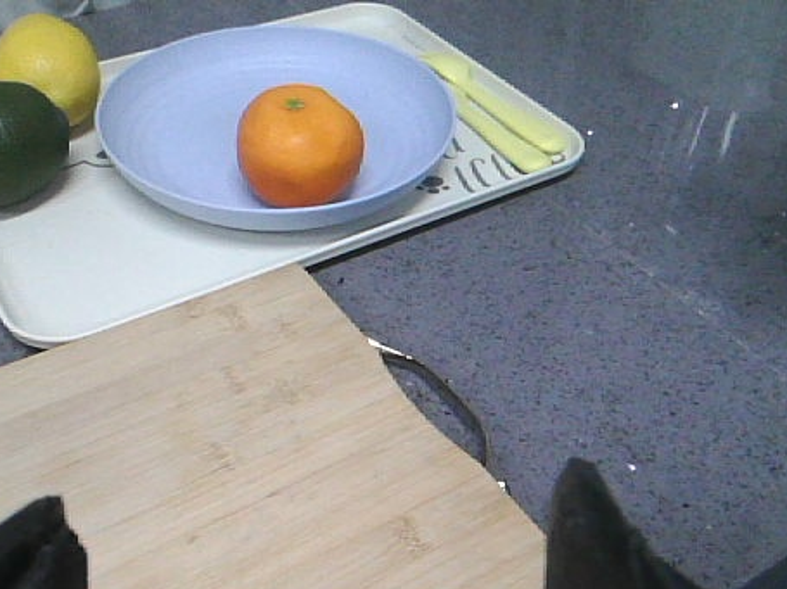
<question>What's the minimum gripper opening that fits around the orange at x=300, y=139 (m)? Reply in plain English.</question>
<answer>From the image, the width of the orange at x=300, y=139 is estimated at 0.072 meters.</answer>
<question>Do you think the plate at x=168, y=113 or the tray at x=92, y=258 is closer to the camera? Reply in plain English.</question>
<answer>Between the plate at x=168, y=113 and the tray at x=92, y=258, the one more in the foreground is the tray.</answer>
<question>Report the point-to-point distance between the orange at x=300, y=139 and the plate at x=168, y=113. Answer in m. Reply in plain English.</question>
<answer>Straight-line distance, the orange at x=300, y=139 to the plate at x=168, y=113: 0.160 meters.</answer>
